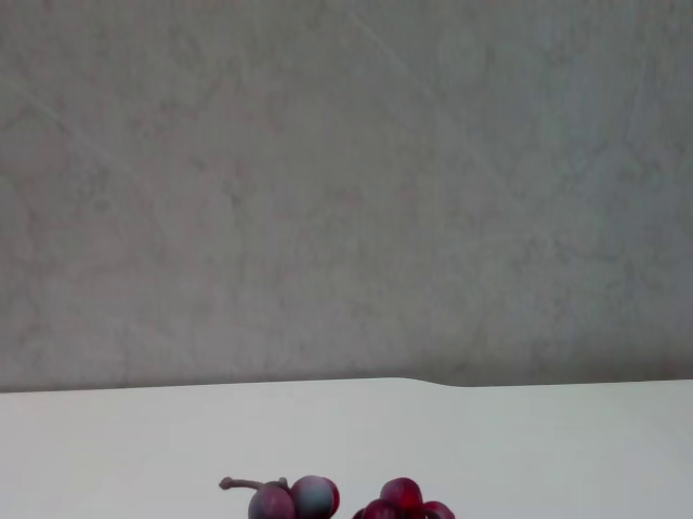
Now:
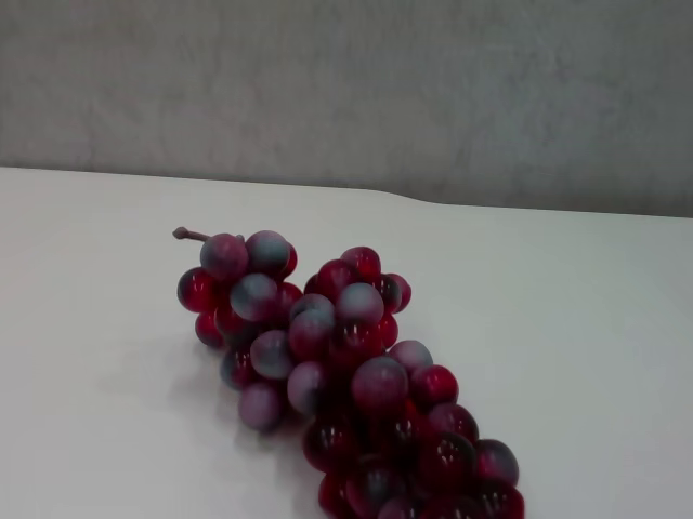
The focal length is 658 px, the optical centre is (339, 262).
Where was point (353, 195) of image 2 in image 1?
[378, 385]
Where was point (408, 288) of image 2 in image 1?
[450, 513]
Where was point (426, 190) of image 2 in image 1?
[448, 372]
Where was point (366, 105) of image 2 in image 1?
[382, 299]
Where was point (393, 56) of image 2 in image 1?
[402, 254]
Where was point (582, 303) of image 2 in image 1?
[622, 495]
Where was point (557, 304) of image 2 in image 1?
[598, 499]
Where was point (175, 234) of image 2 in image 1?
[222, 485]
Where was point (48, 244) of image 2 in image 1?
[90, 479]
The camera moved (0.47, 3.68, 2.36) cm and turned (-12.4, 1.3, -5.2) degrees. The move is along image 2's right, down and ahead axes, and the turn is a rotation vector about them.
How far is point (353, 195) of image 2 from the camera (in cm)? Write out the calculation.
In image 1: (378, 385)
Lens distortion: small
Corrected for the turn = (378, 385) rotated by (12.4, -1.3, 5.2) degrees = (358, 244)
Shift in y = 244 − 195 = 49 px
Pixels from centre = 244 − 262 = -18 px
Depth = (focal length × move down − pixels from centre × move ahead) / shift = (658 × 3.68 − (-18) × 2.36) / 49 = (2421.44 − (-42.48)) / 49 = 2463.92 / 49 = 50.3 cm
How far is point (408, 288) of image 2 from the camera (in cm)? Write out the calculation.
In image 1: (450, 513)
Lens distortion: small
Corrected for the turn = (450, 513) rotated by (12.4, -1.3, 5.2) degrees = (413, 367)
Shift in y = 367 − 288 = 79 px
Pixels from centre = 367 − 262 = 105 px
Depth = (focal length × move down − pixels from centre × move ahead) / shift = (658 × 3.68 − 105 × 2.36) / 79 = (2421.44 − 247.8) / 79 = 2173.64 / 79 = 27.5 cm
